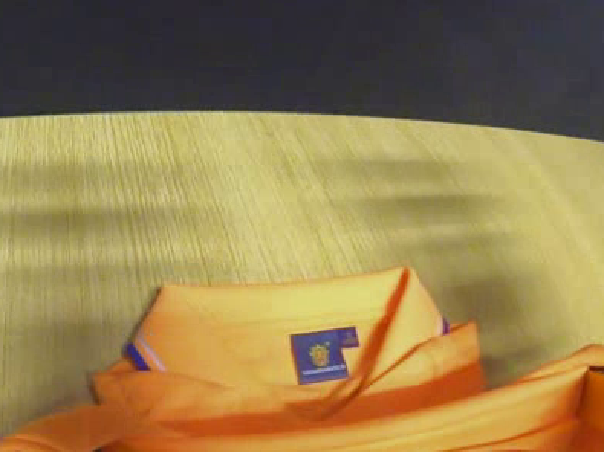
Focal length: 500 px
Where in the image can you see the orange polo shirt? (320, 440)
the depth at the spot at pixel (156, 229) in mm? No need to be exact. 263 mm
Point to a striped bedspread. There isn't a striped bedspread in this view.
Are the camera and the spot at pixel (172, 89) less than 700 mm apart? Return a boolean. true
